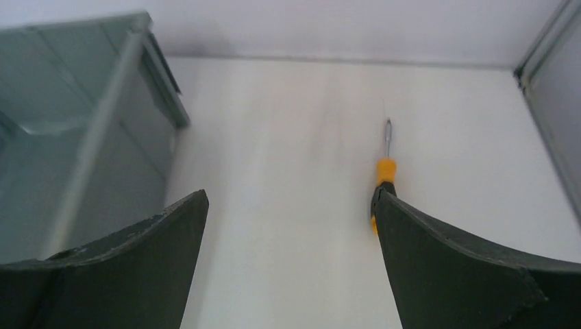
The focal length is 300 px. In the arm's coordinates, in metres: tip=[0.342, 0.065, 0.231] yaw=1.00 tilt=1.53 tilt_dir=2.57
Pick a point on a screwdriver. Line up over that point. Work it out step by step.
Screwdriver: pixel (386, 164)
Where the gripper would land: (306, 296)
Offset right in the image ~ 0.109 m
Offset up in the image ~ 0.154 m
Image right, in the arm's axes = (cos(yaw), sin(yaw)) = (cos(1.00), sin(1.00)) = (0.540, 0.841)
Image up, in the arm's axes = (-sin(yaw), cos(yaw)) = (-0.841, 0.540)
Move = offset right * image right + offset up * image up = 0.109 * (0.540, 0.841) + 0.154 * (-0.841, 0.540) = (-0.071, 0.175) m
Goal = tip + move = (0.342, 0.065) + (-0.071, 0.175) = (0.271, 0.240) m
Distance to move = sqrt((-0.071)**2 + 0.175**2) = 0.189 m
Lined up already (within 0.02 m)? 0.189 >= 0.02, so no
